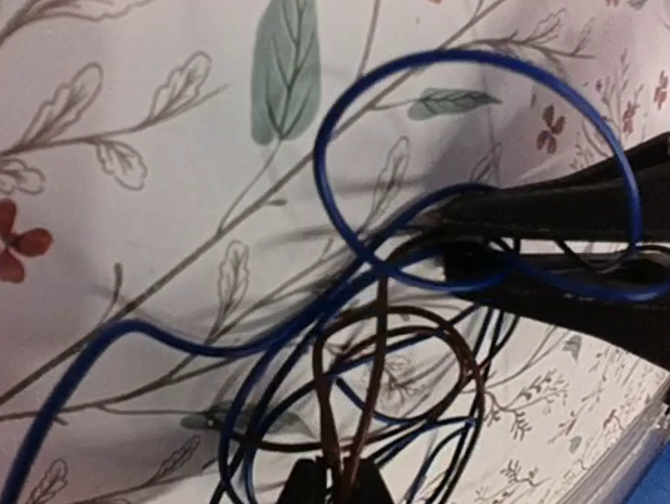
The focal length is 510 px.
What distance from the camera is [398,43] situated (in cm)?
8.7

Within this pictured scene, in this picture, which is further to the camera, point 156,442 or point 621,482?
point 621,482

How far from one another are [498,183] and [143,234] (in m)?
0.09

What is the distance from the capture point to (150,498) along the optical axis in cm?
9.2

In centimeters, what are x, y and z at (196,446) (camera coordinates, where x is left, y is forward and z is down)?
(2.7, 9.4, 3.9)

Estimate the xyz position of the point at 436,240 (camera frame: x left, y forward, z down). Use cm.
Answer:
(-2.2, 10.9, -0.3)

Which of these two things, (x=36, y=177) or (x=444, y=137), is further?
(x=444, y=137)

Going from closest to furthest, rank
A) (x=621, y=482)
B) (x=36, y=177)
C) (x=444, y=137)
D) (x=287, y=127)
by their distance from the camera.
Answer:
(x=36, y=177) < (x=287, y=127) < (x=444, y=137) < (x=621, y=482)

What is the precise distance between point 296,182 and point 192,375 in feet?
0.13

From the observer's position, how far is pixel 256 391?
3.83 inches

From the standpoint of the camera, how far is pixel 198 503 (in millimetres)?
100

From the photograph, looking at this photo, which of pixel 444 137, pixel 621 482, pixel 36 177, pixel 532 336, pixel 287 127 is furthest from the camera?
pixel 621 482

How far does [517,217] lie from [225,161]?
0.06m

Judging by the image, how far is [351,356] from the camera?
0.354 ft

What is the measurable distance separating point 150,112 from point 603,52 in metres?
0.14

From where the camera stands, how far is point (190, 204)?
76 mm

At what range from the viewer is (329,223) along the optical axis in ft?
0.30

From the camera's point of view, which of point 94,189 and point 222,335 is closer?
point 94,189

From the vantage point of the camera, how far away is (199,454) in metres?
0.10

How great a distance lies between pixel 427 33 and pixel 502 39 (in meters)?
0.03

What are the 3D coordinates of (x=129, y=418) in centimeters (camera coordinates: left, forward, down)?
(3.6, 8.2, 3.0)

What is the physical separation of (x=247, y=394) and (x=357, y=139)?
0.175ft

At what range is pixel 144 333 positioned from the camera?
79mm
